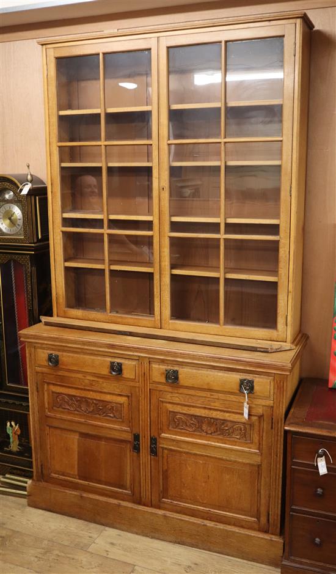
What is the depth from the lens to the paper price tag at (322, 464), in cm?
225.0
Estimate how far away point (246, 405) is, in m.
2.391
